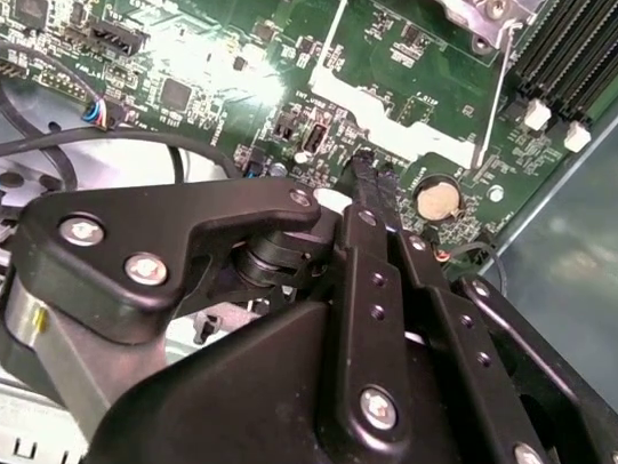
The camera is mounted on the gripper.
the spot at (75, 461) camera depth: 195 millimetres
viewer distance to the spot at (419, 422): 73 millimetres
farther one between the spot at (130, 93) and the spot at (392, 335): the spot at (130, 93)
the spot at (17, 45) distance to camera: 178 millimetres
